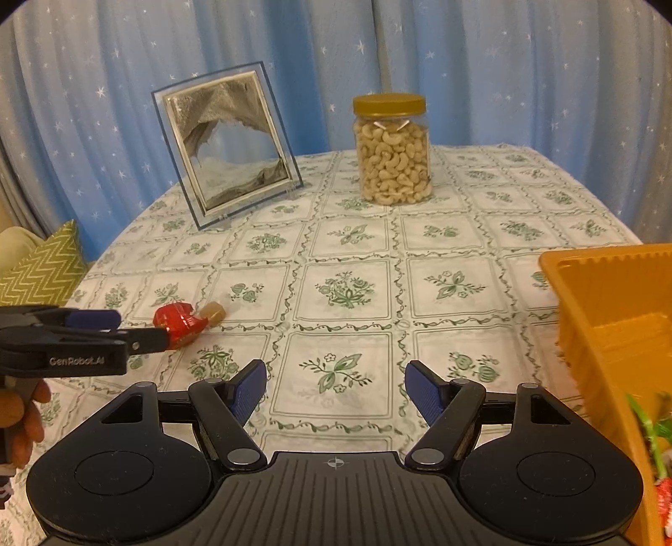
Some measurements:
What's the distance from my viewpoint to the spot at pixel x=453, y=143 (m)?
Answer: 0.623 meters
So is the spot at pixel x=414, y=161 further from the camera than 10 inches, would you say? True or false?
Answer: true
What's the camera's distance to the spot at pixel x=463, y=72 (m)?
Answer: 0.513 meters
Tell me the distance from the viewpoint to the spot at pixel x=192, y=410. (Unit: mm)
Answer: 79 millimeters
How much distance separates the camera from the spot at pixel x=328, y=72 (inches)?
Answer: 20.0 inches
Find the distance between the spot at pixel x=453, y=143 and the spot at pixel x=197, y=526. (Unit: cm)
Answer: 75.4 centimeters
